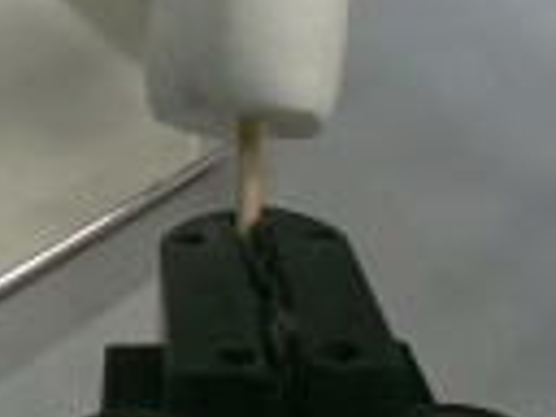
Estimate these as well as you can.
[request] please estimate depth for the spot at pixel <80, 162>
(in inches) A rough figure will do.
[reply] 9 inches
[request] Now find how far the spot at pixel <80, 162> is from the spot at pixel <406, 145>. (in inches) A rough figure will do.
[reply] 4 inches
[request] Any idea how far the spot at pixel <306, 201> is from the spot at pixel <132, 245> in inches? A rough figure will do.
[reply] 2 inches
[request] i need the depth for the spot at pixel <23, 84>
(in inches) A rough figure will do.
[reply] 9 inches
